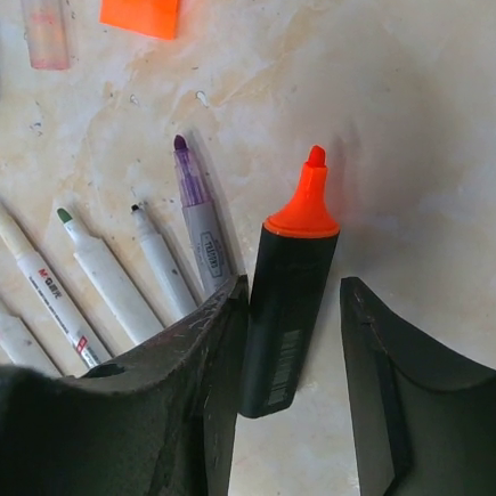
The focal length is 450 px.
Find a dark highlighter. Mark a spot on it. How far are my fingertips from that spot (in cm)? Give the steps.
Where the fingertips would meet: at (296, 286), depth ≈ 14.9 cm
Dark highlighter: at (289, 325), depth ≈ 14.9 cm
Forward = object depth - fingertip depth = 14.9 - 14.9 = 0.0 cm
Right of the fingertips ≈ -0.3 cm
Down from the fingertips ≈ 1.3 cm
Total distance = √(forward² + right² + down²) = √(0.0² + (-0.3)² + 1.3²) = 1.3 cm
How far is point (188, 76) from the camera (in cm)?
16.1
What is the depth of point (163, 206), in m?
0.178
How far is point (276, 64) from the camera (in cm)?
14.9
